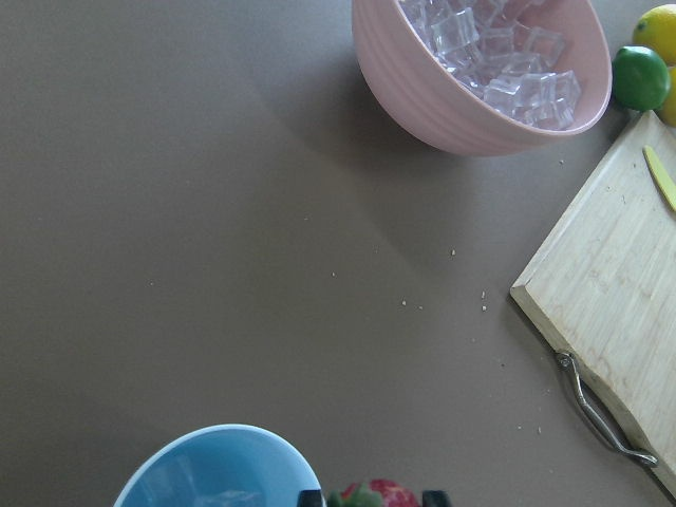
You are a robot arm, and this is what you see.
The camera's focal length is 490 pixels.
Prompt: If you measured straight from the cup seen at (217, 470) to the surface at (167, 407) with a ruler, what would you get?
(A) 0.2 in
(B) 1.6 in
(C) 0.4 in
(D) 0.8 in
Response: (B)

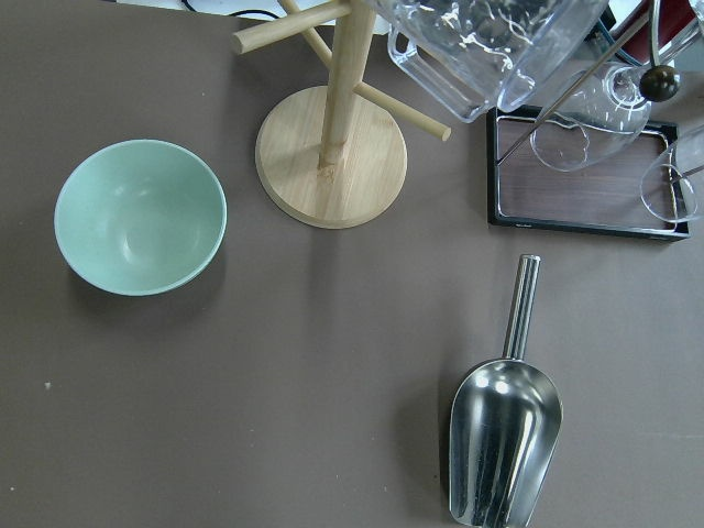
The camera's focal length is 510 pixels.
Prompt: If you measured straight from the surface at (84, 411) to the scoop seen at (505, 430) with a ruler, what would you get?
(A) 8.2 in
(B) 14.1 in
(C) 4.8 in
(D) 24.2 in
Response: (B)

